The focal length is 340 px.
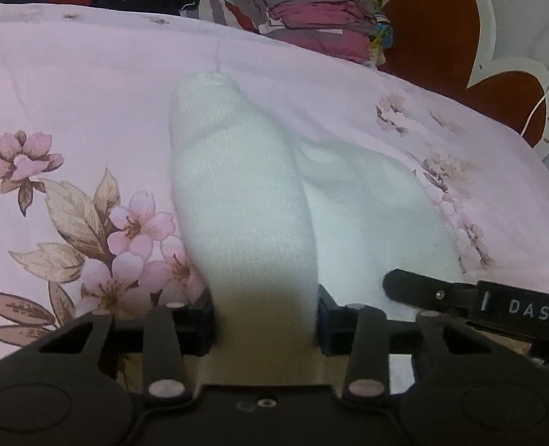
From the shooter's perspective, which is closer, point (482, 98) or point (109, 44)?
point (109, 44)

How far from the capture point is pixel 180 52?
0.949 ft

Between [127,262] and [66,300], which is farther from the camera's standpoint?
[127,262]

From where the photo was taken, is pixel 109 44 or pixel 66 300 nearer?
pixel 66 300

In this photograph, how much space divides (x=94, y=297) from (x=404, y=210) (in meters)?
0.21

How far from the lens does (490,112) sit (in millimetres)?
938

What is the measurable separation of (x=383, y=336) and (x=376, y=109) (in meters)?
0.37

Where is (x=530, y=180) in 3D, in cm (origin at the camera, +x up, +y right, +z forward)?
(8.4, 54.0, 55.9)

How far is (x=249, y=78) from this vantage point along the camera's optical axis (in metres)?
0.31

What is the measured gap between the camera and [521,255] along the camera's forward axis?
35.3cm

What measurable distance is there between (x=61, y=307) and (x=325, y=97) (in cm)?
32.3

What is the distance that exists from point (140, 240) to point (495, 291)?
7.03 inches

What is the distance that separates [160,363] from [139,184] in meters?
0.14

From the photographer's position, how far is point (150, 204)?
0.595 ft

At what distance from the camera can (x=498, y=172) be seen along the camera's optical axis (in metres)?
0.48

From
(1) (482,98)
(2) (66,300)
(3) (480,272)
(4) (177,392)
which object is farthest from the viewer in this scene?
(1) (482,98)

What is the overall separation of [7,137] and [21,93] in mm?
48

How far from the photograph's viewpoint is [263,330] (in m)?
0.13

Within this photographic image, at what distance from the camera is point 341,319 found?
0.359 ft

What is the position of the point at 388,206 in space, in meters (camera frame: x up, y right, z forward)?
(0.011, 0.081, 0.232)

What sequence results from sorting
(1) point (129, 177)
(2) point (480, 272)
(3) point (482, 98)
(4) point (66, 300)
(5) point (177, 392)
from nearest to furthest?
(5) point (177, 392) → (4) point (66, 300) → (1) point (129, 177) → (2) point (480, 272) → (3) point (482, 98)

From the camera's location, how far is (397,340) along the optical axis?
9.3cm

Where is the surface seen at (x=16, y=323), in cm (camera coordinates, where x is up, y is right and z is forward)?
(-4.6, -11.4, 11.4)
